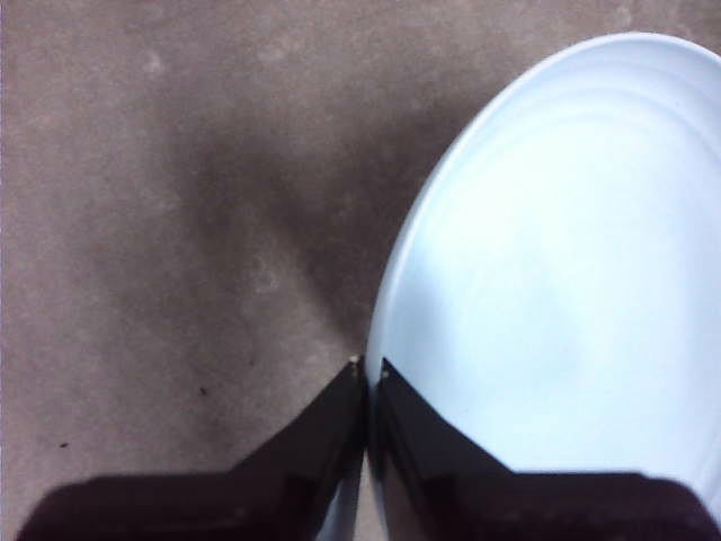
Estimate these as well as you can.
Is the spot at pixel (366, 159) or the spot at pixel (584, 264) the nearer one? Answer in a sentence. That's the spot at pixel (584, 264).
Is the spot at pixel (634, 454) or the spot at pixel (76, 187) the nearer one? Answer in a sentence. That's the spot at pixel (634, 454).
what is distance between the spot at pixel (508, 428) and the spot at pixel (76, 187)
Answer in inches. Tell me briefly. About 10.8 inches apart.
Guess how far the spot at pixel (508, 428) is from the lens. Answer in inches. Answer in a sentence. The depth is 6.6 inches.
what is distance of the spot at pixel (657, 150) to the camera
Answer in inches. Answer in a sentence. The camera is 7.0 inches from the spot at pixel (657, 150).
Need depth of the spot at pixel (477, 234) from the camera. Answer in inches. Tell me briefly. 6.2 inches or so.
